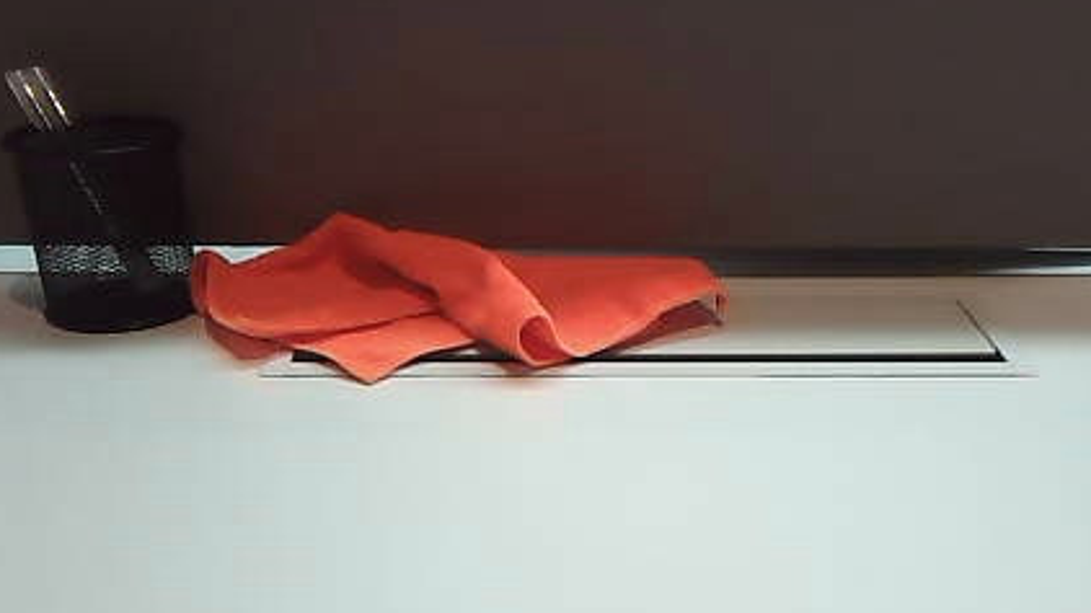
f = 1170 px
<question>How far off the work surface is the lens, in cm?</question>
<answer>It's 24.1 cm up.</answer>
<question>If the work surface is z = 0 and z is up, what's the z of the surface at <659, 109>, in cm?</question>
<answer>It's 10.6 cm up.</answer>
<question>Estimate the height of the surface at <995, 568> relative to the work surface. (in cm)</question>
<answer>Its height is 0.0 cm.</answer>
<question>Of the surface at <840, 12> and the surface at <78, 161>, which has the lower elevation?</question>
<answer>It's the surface at <78, 161>.</answer>
